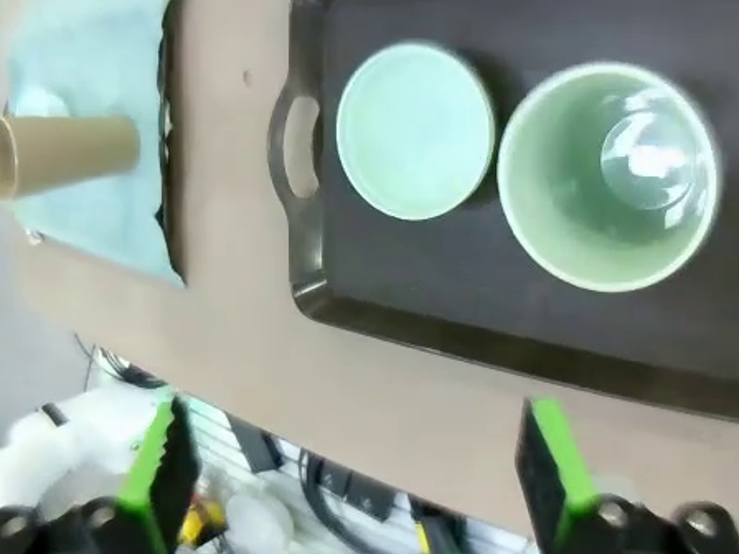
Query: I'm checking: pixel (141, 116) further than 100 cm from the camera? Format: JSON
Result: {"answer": false}
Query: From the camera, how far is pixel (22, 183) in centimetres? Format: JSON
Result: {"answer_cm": 49.2}
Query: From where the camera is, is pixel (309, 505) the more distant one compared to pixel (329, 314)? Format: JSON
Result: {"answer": true}
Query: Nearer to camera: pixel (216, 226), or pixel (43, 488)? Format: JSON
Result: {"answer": "pixel (216, 226)"}
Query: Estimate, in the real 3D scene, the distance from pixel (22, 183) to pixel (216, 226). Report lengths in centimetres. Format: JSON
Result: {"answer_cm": 19.7}
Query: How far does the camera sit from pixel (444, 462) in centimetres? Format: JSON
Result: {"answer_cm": 48.8}
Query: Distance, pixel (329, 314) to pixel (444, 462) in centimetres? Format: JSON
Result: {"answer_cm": 15.9}
